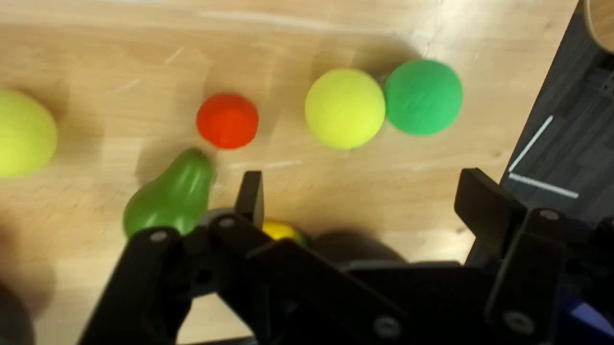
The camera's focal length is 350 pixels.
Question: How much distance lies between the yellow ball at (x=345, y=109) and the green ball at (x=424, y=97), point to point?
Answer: roughly 5.8cm

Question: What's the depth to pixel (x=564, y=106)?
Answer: roughly 128.1cm

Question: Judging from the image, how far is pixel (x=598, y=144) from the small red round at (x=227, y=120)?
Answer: roughly 164.9cm

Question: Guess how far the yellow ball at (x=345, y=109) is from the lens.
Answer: roughly 25.6cm

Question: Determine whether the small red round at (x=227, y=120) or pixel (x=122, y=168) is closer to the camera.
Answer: the small red round at (x=227, y=120)

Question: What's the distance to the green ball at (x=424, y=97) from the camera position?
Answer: roughly 25.7cm

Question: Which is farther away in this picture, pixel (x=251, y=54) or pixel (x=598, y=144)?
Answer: pixel (x=598, y=144)

